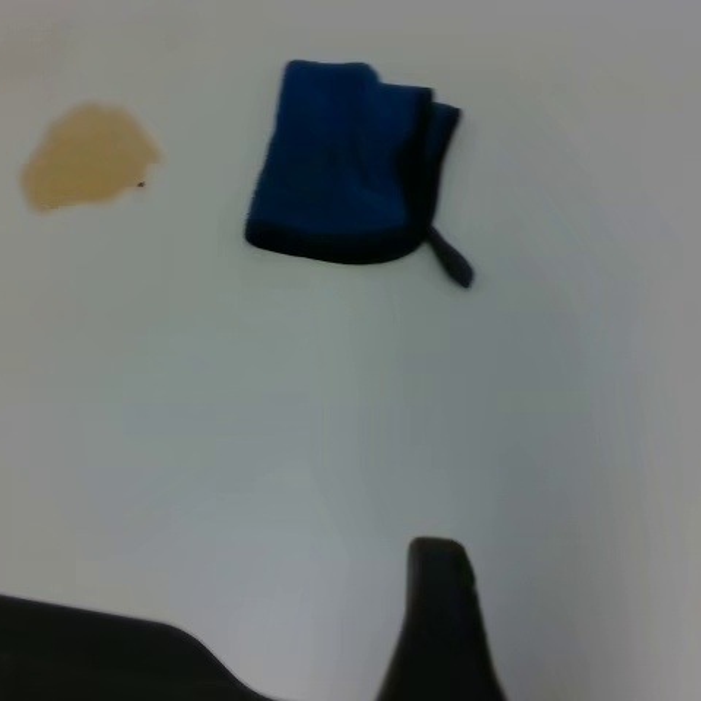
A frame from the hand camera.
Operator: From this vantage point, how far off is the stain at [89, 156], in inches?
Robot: 21.2 inches
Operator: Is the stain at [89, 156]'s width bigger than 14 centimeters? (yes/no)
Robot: No
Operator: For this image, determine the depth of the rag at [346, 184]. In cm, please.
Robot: 51.4 centimeters
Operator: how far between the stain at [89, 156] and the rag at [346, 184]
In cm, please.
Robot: 15.7 centimeters
